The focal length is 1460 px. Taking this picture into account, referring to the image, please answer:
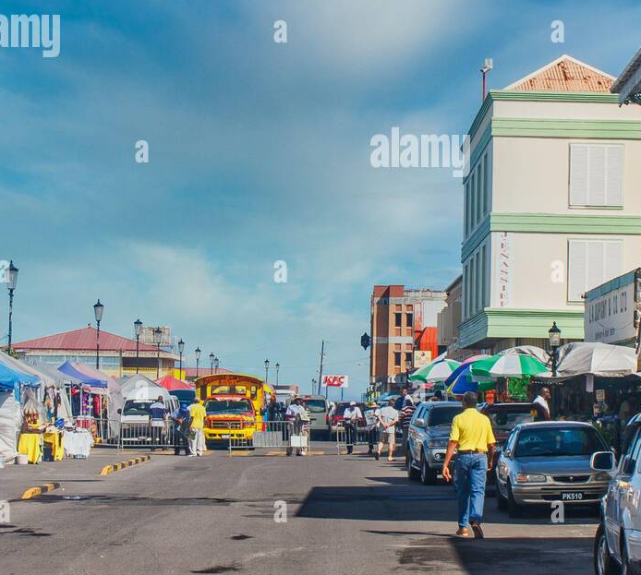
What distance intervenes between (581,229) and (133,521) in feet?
126

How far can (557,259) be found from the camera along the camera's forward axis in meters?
56.6

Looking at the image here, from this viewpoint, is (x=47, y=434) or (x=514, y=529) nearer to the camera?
(x=514, y=529)

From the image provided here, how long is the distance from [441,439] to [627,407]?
8.65 m

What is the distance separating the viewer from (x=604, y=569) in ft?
40.8

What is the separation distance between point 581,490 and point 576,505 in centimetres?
70

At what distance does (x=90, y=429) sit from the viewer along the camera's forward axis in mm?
47291

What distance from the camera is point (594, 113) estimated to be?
5775cm

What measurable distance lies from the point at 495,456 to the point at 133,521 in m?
6.83

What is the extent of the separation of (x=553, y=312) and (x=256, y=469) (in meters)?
21.7

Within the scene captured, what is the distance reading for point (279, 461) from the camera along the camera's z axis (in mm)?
42418

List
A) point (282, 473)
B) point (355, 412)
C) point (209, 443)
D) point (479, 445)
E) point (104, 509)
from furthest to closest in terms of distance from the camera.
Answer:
point (355, 412) > point (209, 443) > point (282, 473) > point (104, 509) > point (479, 445)

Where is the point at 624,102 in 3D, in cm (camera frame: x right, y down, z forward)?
(622, -377, 2947)

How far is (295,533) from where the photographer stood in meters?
19.0

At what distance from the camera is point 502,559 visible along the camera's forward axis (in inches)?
625

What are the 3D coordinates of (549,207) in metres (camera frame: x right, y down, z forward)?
(8.95, -3.13, 56.88)

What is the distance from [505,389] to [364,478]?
59.4ft

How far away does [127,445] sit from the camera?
179ft

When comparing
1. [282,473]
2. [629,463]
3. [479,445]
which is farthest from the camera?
[282,473]

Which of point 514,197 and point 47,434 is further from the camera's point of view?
point 514,197

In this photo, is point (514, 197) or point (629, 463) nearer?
point (629, 463)

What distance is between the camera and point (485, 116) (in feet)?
196

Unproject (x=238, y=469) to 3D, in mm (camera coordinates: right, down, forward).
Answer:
(-2046, 4579, 37557)
